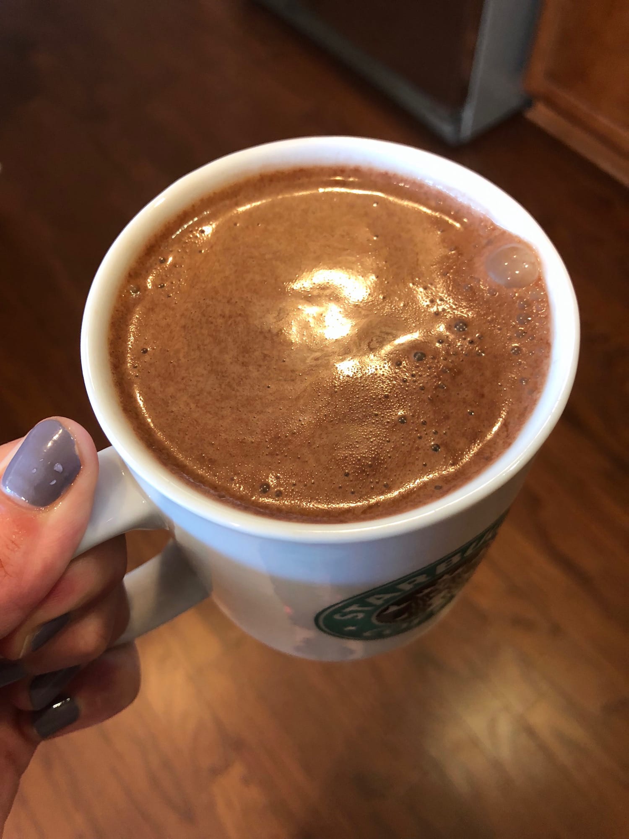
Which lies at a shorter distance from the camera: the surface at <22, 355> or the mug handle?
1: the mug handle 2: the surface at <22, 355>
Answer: 1: the mug handle
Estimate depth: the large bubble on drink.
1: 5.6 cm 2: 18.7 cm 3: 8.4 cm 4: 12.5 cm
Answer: 2: 18.7 cm
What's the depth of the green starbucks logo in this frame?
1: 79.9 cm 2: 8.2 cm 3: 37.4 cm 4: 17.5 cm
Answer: 4: 17.5 cm
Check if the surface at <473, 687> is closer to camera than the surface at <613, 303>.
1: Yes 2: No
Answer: 1: Yes
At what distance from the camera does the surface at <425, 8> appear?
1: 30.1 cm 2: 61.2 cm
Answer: 1: 30.1 cm
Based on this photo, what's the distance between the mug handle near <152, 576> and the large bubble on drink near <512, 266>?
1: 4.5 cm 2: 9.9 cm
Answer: 2: 9.9 cm
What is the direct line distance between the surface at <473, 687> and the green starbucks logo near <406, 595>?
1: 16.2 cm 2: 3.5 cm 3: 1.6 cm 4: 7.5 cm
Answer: 4: 7.5 cm
